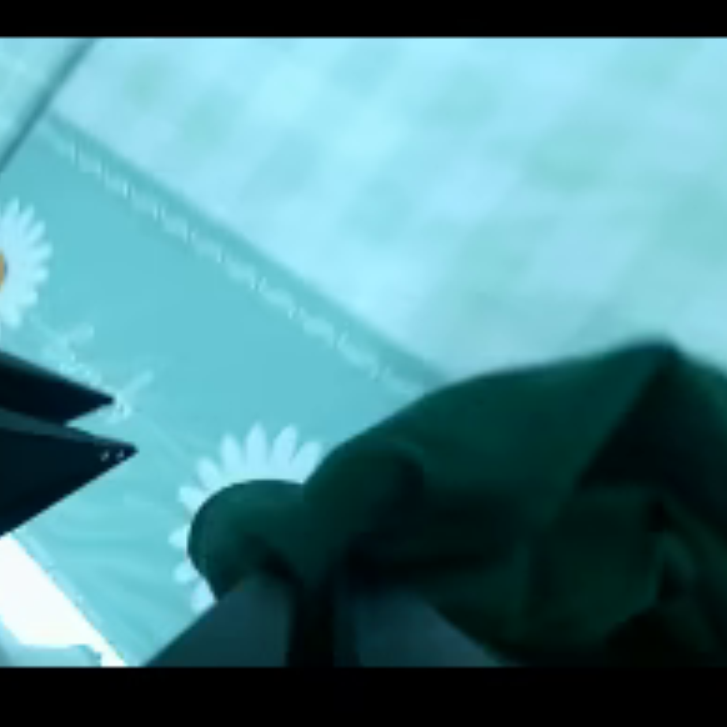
What's the depth of the point at (395, 95) in this frame (cm)? Return JSON.
=> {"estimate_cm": 53.4}
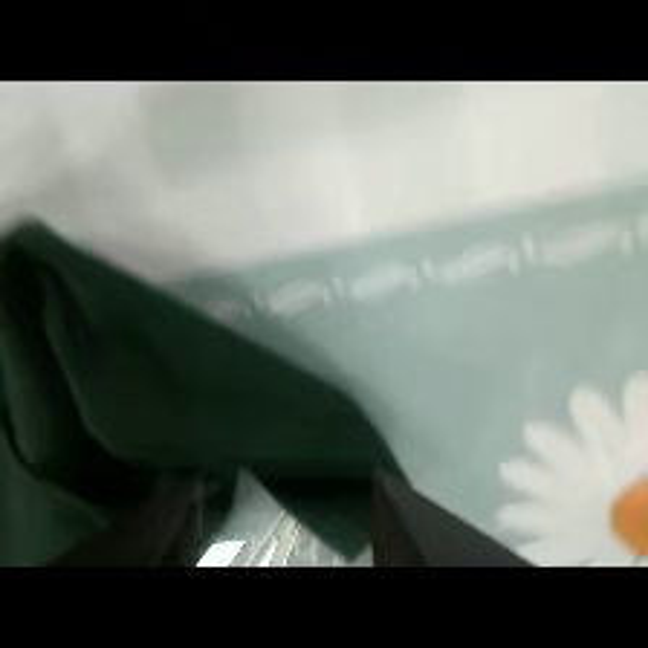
What's the depth of the point at (438, 166) in this frame (cm)? Return JSON.
=> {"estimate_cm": 24.4}
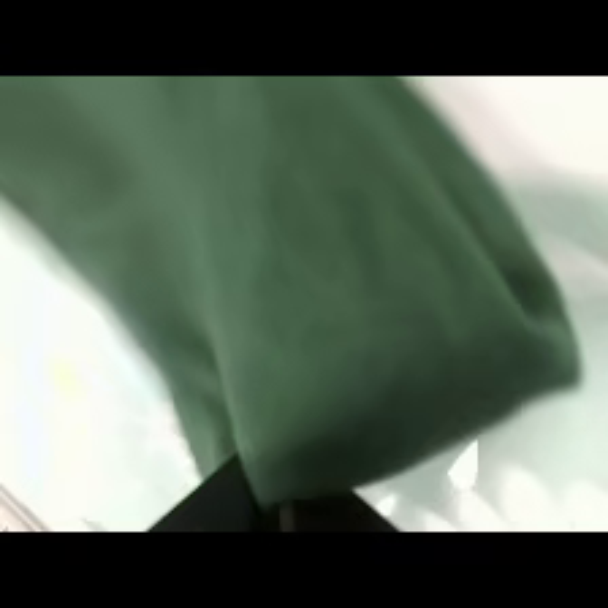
What's the depth of the point at (563, 166) in this frame (cm)? Return JSON.
=> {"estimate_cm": 14.1}
